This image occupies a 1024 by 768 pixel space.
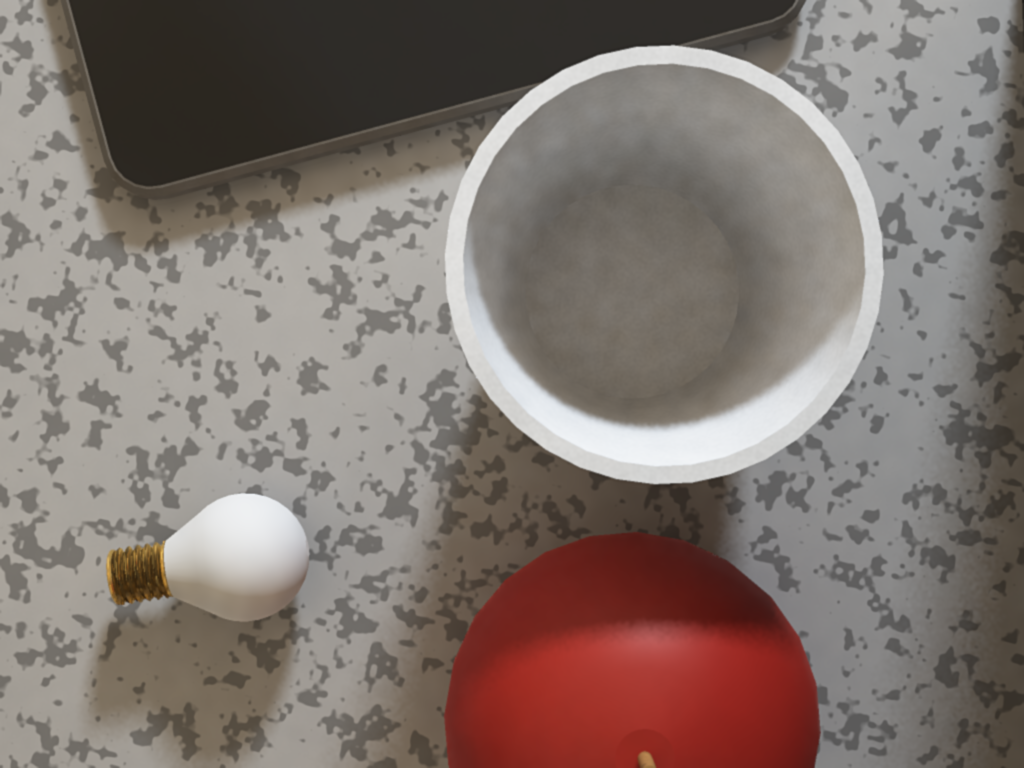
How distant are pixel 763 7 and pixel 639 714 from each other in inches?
5.94

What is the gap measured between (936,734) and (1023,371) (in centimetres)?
8.0

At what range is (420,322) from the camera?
34.3 cm

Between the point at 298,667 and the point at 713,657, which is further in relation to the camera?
the point at 298,667

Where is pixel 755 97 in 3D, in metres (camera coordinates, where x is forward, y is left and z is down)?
(0.272, -0.041, -0.049)

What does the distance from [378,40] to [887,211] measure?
114mm

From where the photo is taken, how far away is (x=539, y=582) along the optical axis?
0.297 meters

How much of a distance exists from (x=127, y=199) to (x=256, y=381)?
4.8cm

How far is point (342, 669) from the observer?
1.125 feet

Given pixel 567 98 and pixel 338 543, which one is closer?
pixel 567 98

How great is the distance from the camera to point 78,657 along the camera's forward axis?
1.125 ft

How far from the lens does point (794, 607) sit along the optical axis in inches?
13.50

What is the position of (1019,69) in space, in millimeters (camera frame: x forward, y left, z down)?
(344, -109, -67)

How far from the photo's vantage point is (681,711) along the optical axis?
0.911ft

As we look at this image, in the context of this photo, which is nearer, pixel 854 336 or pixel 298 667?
pixel 854 336

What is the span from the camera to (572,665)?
28.1 cm

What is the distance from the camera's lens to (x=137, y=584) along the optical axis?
1.066ft

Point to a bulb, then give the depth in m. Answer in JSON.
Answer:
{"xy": [220, 561], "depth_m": 0.317}
